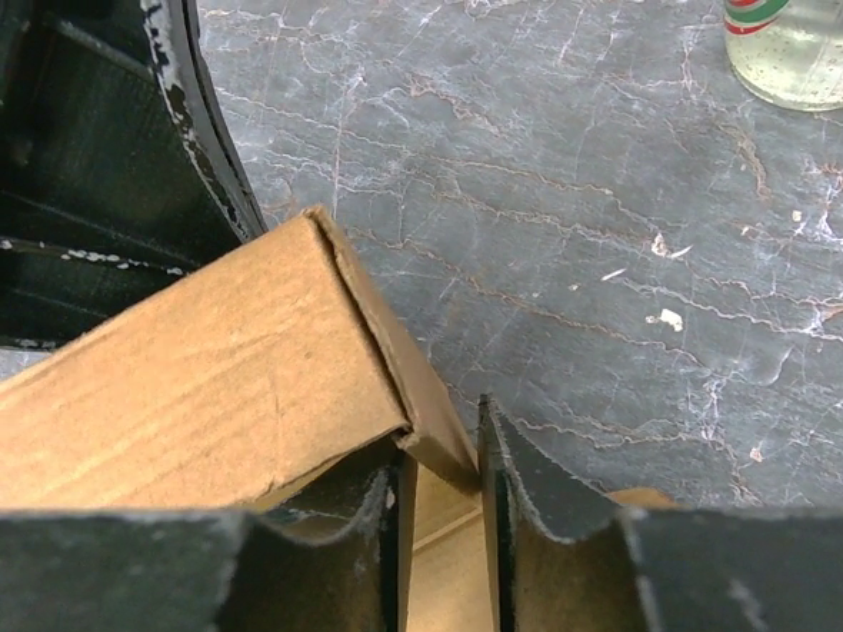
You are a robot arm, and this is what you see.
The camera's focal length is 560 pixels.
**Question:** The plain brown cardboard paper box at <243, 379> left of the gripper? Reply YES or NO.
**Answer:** YES

